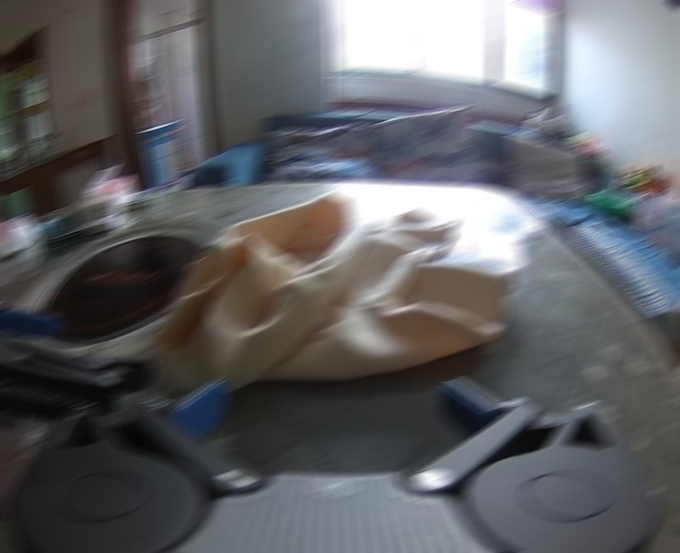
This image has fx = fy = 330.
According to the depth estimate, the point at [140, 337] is 0.25 m from the camera.
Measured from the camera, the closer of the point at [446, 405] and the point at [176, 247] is the point at [446, 405].
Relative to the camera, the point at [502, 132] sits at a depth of 1.83 m.
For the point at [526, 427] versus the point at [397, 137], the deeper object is the point at [397, 137].
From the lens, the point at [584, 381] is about 0.19 m away.
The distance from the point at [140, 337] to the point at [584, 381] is 0.36 m.
